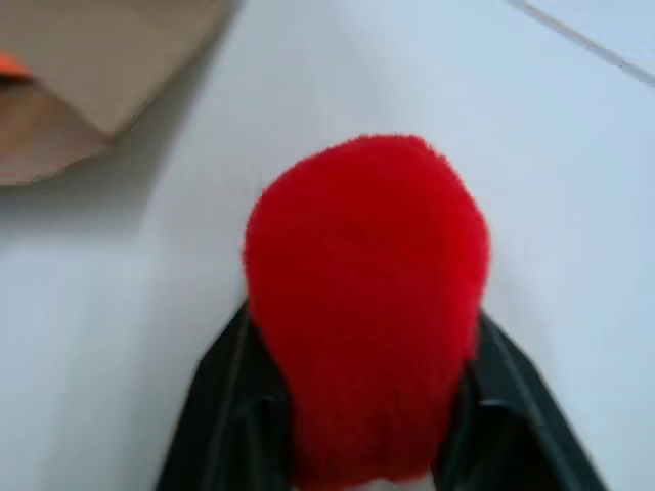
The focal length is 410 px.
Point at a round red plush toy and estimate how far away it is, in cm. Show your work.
Position in the image: (366, 248)
Edges: (258, 326), (481, 294)
Span in the image = √((481 - 258)² + (326 - 294)²) = 225 px
Real span ≈ 3.6 cm
Distance from the camera = focal length × real span / span in the image = 410 × 3.6 / 225 = 6.6 cm
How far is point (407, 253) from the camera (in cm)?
6.1
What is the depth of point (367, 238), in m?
0.062
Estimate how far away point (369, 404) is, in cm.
5.9
